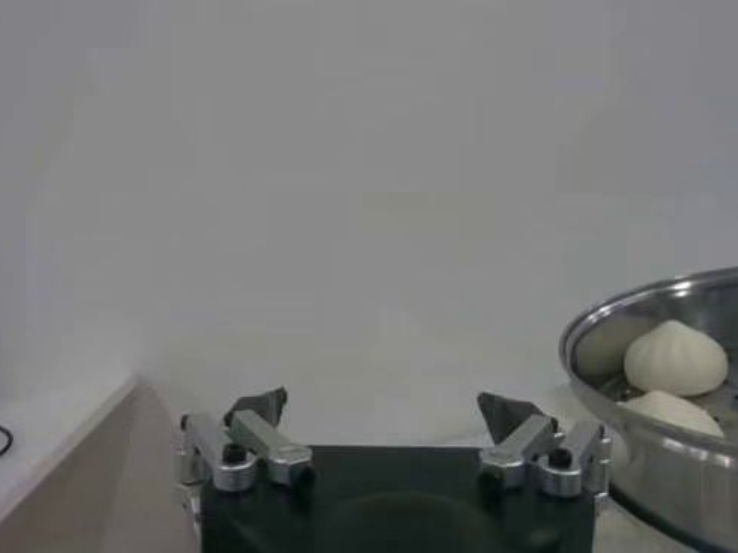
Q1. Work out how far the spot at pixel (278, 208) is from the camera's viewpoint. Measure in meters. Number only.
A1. 0.617

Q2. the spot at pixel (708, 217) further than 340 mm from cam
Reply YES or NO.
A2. YES

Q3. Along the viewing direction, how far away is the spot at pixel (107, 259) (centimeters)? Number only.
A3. 62.6

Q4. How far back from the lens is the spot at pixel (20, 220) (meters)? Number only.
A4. 0.612

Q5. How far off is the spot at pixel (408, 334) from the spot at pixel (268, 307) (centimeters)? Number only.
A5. 18.7

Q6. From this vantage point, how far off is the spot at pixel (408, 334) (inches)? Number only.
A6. 25.9

